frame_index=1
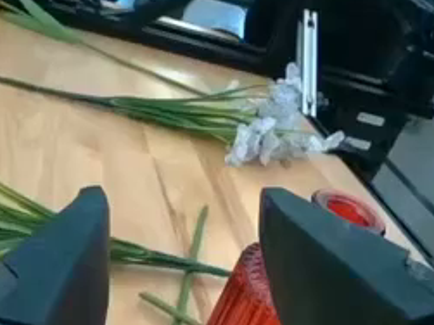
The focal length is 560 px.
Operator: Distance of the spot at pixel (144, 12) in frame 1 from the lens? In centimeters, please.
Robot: 74.8 centimetres
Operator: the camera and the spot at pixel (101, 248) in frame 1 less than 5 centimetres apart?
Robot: no
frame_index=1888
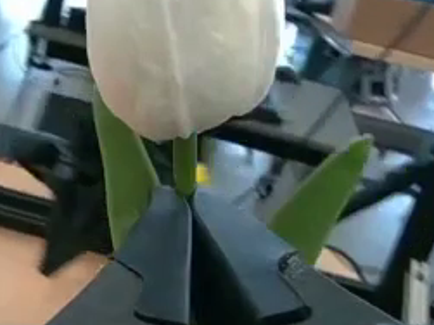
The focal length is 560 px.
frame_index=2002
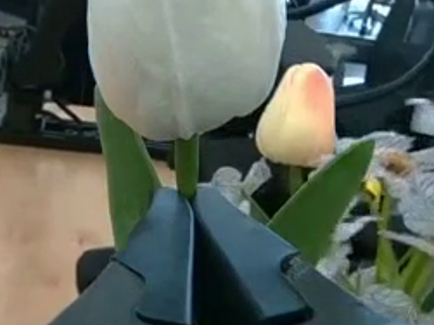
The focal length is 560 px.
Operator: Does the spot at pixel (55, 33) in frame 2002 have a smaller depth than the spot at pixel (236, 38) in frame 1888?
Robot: no
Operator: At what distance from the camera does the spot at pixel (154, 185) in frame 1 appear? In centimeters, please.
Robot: 45.9 centimetres
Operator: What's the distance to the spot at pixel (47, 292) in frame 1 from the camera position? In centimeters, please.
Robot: 6.5 centimetres
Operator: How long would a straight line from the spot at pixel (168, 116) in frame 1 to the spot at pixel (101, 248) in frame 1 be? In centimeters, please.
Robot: 48.0 centimetres
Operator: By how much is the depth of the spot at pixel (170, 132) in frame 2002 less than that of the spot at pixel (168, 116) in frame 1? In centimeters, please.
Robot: 46.0 centimetres
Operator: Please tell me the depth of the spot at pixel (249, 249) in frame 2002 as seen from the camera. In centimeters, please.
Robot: 7.9 centimetres
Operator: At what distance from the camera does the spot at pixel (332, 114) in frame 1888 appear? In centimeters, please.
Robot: 154.4 centimetres
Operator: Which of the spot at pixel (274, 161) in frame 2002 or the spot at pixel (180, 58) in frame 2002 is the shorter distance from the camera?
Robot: the spot at pixel (180, 58) in frame 2002
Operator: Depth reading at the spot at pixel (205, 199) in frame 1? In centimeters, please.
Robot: 47.1 centimetres
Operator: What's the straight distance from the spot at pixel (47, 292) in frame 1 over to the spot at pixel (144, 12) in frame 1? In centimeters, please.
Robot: 72.2 centimetres
